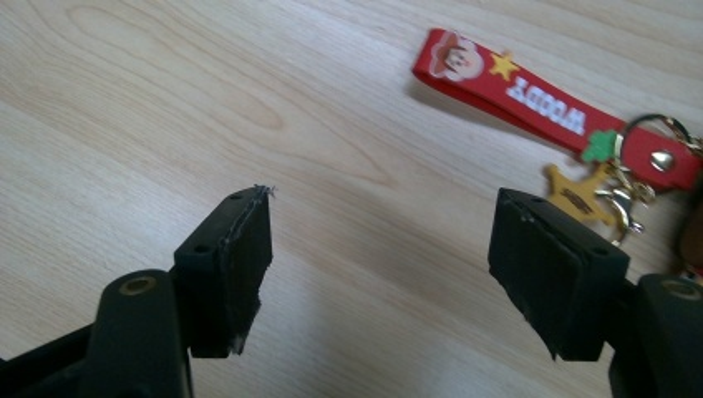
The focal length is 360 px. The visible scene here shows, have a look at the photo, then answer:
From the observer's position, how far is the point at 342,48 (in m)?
0.143

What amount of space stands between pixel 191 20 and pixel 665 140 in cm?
18.7

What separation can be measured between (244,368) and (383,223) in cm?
7.8

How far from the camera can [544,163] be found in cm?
13.7

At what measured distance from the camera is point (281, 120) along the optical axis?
0.143 metres

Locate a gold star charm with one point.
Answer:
(581,194)

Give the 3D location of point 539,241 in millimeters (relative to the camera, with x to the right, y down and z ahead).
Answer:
(41, 9, 78)

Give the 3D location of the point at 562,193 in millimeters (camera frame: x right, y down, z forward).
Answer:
(78, -2, 132)

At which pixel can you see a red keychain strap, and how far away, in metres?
[547, 100], 0.129 metres

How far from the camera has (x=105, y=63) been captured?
0.486 feet

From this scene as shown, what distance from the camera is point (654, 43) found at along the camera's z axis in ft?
0.449

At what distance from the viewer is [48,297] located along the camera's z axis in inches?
5.72

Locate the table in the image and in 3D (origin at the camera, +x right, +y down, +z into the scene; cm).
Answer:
[166, 125], at (-7.5, -3.0, 14.6)

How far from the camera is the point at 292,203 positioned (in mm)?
141

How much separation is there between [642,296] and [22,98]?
21.5 cm

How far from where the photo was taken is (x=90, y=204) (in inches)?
5.75

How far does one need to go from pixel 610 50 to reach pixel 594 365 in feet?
0.392
